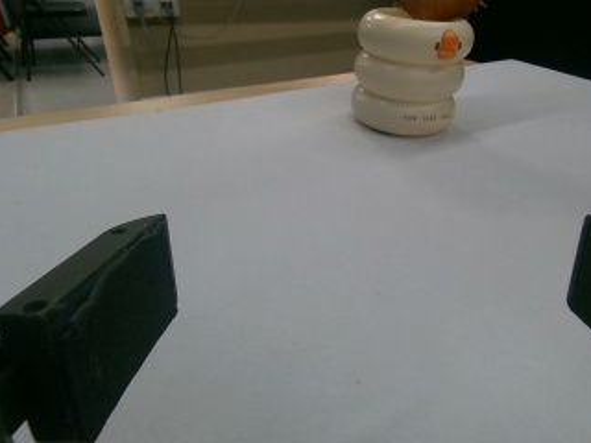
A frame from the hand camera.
I'd like the distance from the camera to pixel [89, 61]. (in centimeters)

290.6 centimeters.

please estimate depth for the holder
(in centimeters)
(Use "can't see it" if it's out of view.)

33.7 centimeters.

